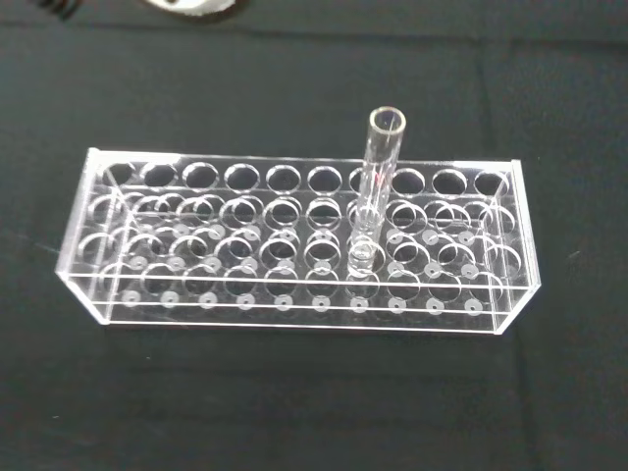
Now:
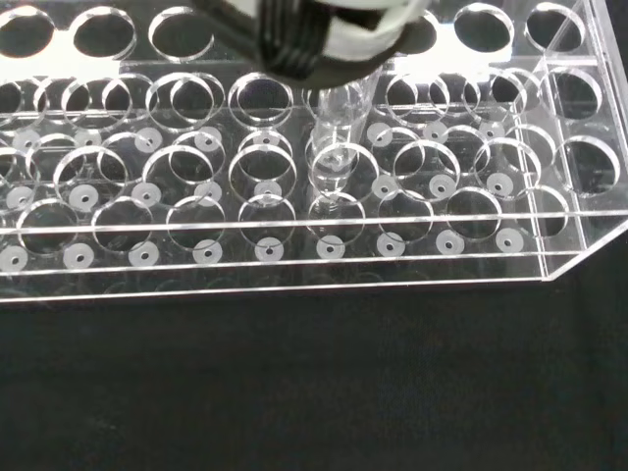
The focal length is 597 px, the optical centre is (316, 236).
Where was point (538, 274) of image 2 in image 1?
[491, 329]
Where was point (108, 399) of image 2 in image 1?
[221, 386]
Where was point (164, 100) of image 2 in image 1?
[268, 212]
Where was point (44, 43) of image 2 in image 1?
[211, 181]
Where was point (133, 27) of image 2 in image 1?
[258, 174]
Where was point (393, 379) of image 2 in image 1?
[395, 387]
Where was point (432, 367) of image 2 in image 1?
[419, 382]
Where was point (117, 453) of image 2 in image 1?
[225, 418]
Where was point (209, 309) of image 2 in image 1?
[283, 337]
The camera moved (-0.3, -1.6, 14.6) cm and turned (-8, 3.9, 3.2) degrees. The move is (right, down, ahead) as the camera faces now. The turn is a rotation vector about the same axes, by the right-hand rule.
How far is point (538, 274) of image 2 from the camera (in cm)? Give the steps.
Match in image 1: (491, 329)
Lens distortion: small
Without the rotation = (491, 329) rotated by (8, -3.9, -3.2) degrees = (448, 236)
Shift in x = 448 − 538 = -90 px
Pixels from centre = 448 − 316 = 132 px
Depth = (focal length × move right − pixels from centre × move ahead) / shift = (597 × (-0.3) − 132 × 14.6) / (-90) = (-179.1 − 1927.2) / (-90) = -2106.3 / (-90) = 23.4 cm
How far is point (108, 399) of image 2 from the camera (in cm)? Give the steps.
Match in image 1: (221, 386)
Lens distortion: small
Without the rotation = (221, 386) rotated by (8, -3.9, -3.2) degrees = (188, 307)
Shift in y = 307 − 399 = -92 px
Pixels from centre = 307 − 236 = 71 px
Depth = (focal length × move down − pixels from centre × move ahead) / shift = (597 × (-1.6) − 71 × 14.6) / (-92) = (-955.2 − 1036.6) / (-92) = -1991.8 / (-92) = 21.6 cm
